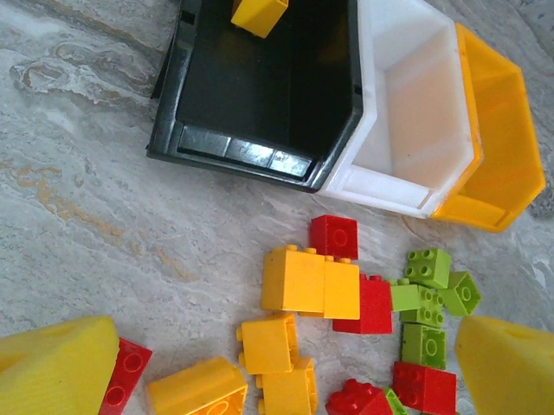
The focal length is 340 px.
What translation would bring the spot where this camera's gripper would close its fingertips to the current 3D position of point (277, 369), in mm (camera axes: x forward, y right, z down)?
(113, -4, 63)

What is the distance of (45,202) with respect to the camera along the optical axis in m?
0.187

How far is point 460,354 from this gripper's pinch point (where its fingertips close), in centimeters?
4.8

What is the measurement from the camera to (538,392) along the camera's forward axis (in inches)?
2.53

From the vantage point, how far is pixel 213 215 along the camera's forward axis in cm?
23.6

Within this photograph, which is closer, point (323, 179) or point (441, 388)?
point (323, 179)

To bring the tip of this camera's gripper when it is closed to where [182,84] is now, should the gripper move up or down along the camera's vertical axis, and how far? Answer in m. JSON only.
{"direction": "up", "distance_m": 0.100}

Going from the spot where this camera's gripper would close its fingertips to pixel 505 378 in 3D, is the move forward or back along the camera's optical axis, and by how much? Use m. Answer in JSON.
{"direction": "back", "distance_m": 0.019}

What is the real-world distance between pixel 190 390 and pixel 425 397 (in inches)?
7.18

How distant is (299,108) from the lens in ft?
0.899

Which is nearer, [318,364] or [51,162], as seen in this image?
[51,162]

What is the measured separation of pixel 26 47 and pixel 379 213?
0.290 metres

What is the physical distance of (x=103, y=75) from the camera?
21.9 centimetres

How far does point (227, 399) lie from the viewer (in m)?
0.187

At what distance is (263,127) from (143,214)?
11.6 cm

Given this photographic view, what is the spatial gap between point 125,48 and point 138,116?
0.163ft

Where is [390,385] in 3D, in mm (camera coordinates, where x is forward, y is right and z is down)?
(280, 91, 147)

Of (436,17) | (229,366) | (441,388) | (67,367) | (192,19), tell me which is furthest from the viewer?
(436,17)

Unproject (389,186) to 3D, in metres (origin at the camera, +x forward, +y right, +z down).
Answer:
(0.272, 0.087, -0.017)

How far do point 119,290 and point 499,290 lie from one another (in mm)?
400

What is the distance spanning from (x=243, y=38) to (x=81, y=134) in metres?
0.152

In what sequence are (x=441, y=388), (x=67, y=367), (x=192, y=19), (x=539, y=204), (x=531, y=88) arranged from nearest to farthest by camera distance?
(x=67, y=367) → (x=192, y=19) → (x=441, y=388) → (x=539, y=204) → (x=531, y=88)

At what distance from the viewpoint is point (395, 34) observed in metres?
0.318

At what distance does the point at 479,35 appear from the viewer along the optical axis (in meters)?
0.520

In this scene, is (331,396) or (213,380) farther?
(331,396)

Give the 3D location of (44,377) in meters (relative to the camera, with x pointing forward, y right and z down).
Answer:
(0.067, -0.048, 0.034)

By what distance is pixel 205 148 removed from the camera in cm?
20.5
